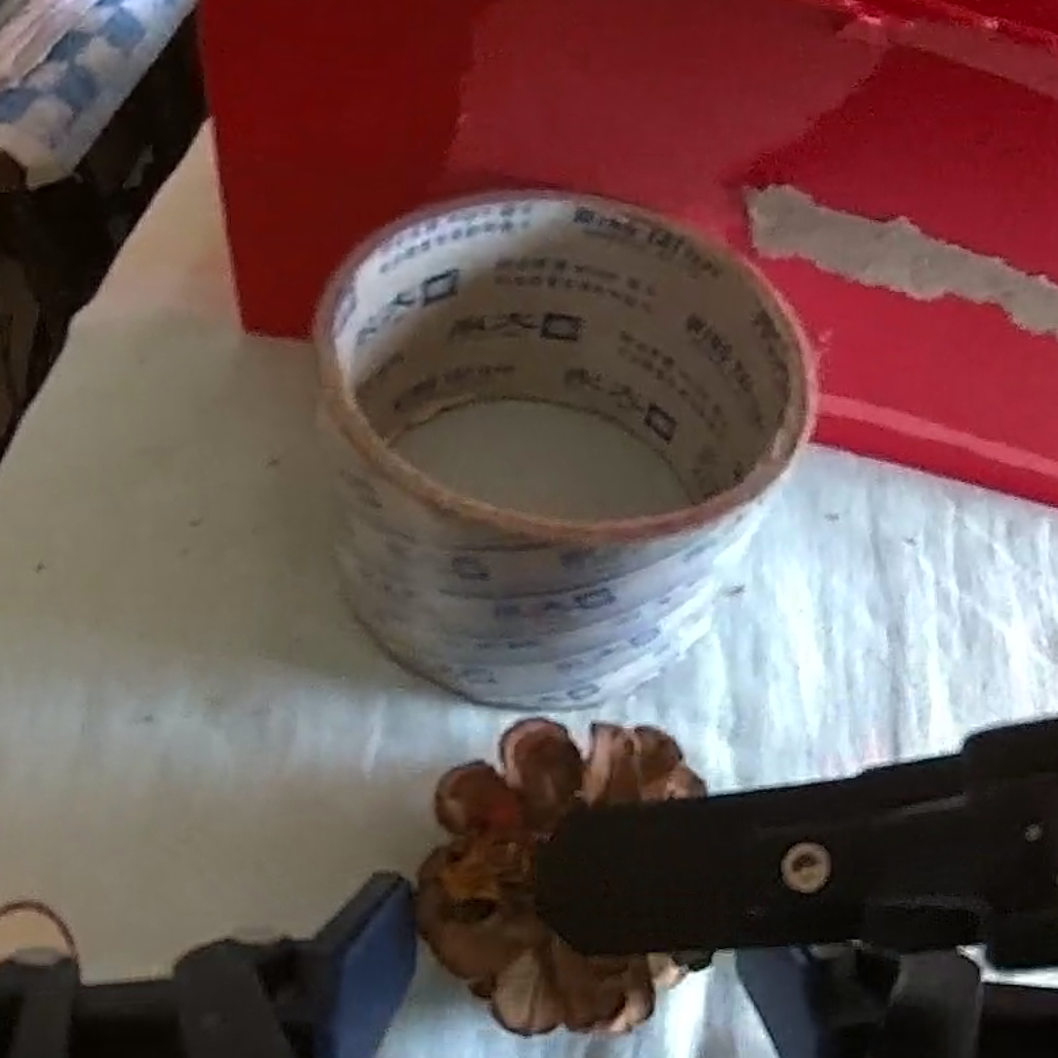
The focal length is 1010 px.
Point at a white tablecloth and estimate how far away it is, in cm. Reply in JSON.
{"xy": [151, 724], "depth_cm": 18.2}
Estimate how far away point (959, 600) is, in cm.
22.2
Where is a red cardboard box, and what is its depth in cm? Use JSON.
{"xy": [1034, 194], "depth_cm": 15.8}
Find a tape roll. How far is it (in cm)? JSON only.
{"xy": [558, 466], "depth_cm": 21.9}
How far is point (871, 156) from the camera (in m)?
0.16
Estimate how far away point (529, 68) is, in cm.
15.4
